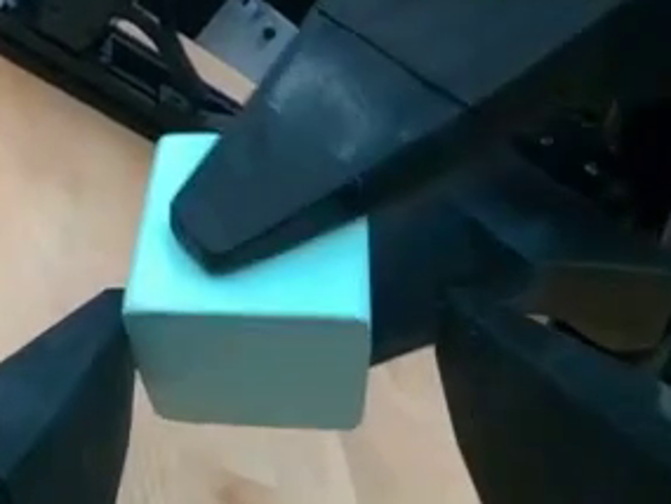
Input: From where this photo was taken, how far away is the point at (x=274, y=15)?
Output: 82.8 centimetres
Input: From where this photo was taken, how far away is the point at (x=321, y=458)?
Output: 34.3 centimetres
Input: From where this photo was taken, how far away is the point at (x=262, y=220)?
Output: 9.5 centimetres
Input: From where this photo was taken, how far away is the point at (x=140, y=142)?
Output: 41.3 centimetres
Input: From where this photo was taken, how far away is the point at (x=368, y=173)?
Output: 9.5 centimetres
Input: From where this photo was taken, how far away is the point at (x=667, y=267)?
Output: 14.0 centimetres
